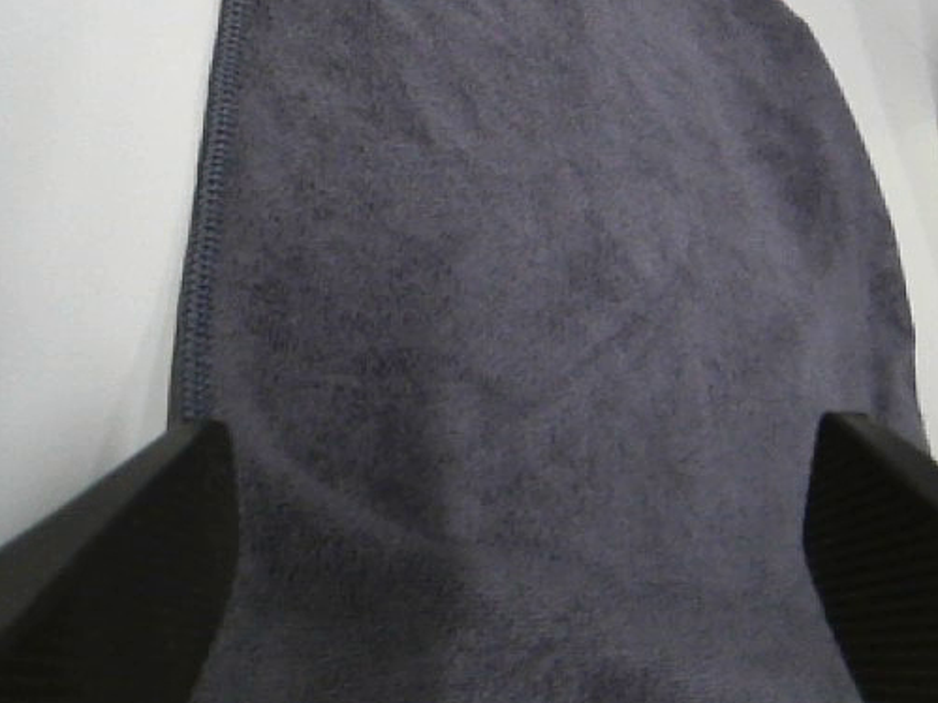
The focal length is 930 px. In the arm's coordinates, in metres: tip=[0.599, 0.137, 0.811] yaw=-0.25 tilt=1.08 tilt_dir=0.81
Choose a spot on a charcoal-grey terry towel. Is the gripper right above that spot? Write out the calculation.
Charcoal-grey terry towel: pixel (544, 247)
Going straight down, the gripper lands at: (226, 563)
Error right in the image: about 0.082 m
Error up in the image: about 0.098 m
Image right, in the arm's axes = (cos(yaw), sin(yaw)) = (cos(-0.25), sin(-0.25)) = (0.969, -0.247)
Image up, in the arm's axes = (-sin(yaw), cos(yaw)) = (0.247, 0.969)
Move = error right * image right + error up * image up = 0.082 * (0.969, -0.247) + 0.098 * (0.247, 0.969) = (0.104, 0.075) m
Target = tip + move = (0.599, 0.137) + (0.104, 0.075) = (0.703, 0.212) m
Length of the move = sqrt(0.104^2 + 0.075^2) = 0.128 m
Lined up (within 0.02 m)? 0.128 >= 0.02, so no
